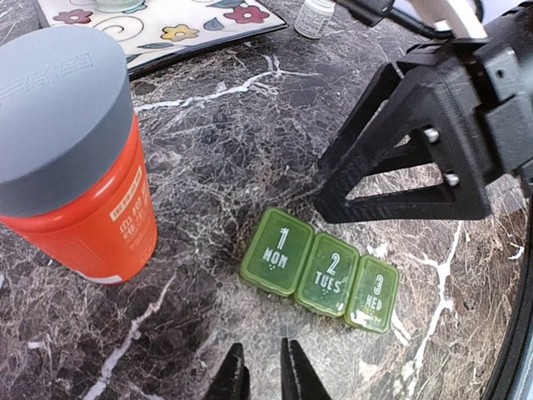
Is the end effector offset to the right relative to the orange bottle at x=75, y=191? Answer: Yes
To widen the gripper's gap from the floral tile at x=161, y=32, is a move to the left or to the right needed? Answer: Right
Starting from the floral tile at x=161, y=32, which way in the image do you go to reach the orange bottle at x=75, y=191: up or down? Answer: Down
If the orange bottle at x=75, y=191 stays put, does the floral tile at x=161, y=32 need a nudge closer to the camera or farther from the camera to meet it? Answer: Closer
